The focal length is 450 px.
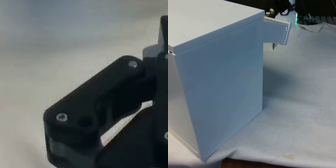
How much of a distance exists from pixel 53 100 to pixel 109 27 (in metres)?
0.12

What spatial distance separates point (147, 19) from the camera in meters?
0.60

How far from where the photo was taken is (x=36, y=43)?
520mm

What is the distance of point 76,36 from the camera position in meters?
0.55

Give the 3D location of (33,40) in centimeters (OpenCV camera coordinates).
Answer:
(-5.6, -4.9, 51.5)

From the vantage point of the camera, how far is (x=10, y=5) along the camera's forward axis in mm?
471

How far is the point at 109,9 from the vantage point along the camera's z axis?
1.813 ft

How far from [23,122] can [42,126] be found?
0.03 meters

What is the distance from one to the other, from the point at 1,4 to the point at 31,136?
21.1 centimetres

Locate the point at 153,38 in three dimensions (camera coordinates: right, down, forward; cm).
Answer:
(9.7, -6.4, 63.0)

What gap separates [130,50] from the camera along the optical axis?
0.62 meters

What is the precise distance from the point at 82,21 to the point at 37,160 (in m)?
0.22

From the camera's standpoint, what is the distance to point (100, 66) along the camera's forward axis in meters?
0.60

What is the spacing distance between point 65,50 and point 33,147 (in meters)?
0.16

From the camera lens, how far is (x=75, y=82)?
0.60 meters

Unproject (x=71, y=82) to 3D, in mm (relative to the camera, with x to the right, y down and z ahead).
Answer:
(-17, -2, 591)

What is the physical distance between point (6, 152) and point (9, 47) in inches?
6.61

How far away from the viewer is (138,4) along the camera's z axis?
22.61 inches
